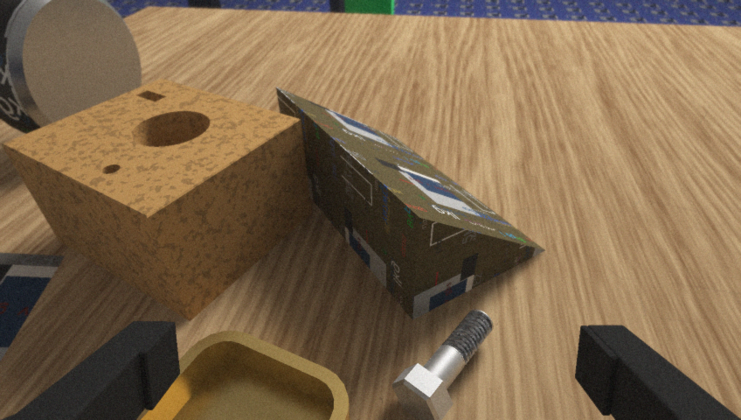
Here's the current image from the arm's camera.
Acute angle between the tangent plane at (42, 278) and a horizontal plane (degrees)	11
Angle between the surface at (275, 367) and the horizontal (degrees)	90
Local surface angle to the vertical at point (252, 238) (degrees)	0
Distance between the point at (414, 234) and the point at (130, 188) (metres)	0.095
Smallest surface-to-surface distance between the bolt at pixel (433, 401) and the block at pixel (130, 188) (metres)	0.079
